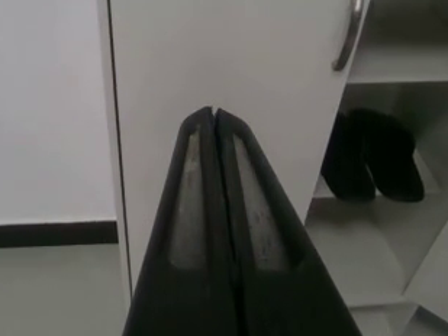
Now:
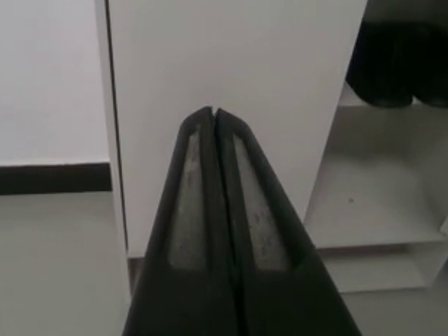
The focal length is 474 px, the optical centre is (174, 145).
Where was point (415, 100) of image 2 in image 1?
[378, 192]
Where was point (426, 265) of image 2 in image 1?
[395, 319]
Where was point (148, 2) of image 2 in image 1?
[152, 151]
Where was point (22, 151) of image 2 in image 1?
[38, 211]
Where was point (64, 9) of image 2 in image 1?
[78, 102]
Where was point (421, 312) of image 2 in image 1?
out of view
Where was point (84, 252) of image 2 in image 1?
[94, 303]
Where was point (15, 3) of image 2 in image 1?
[35, 98]
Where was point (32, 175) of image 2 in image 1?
[47, 231]
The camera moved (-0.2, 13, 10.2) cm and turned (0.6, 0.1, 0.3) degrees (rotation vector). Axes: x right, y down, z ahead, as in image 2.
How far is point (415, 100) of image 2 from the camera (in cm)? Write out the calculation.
In image 1: (378, 192)
Lens distortion: small
Without the rotation = (378, 192) rotated by (-0.6, -0.1, -0.3) degrees = (377, 196)
Disparity in y = 196 - 100 = 96 px
Pixels from centre = 196 - 145 = 51 px
Depth = (focal length * move down - pixels from centre * move ahead) / disparity = (474 * 13 - 51 * 10.2) / 96 = (6162 - 520.2) / 96 = 5641.8 / 96 = 58.8 cm
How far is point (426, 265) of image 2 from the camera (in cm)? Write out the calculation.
In image 1: (395, 319)
Lens distortion: small
Without the rotation = (395, 319) rotated by (-0.6, -0.1, -0.3) degrees = (396, 323)
Disparity in y = 323 - 265 = 58 px
Pixels from centre = 323 - 145 = 178 px
Depth = (focal length * move down - pixels from centre * move ahead) / disparity = (474 * 13 - 178 * 10.2) / 58 = (6162 - 1815.6) / 58 = 4346.4 / 58 = 74.9 cm
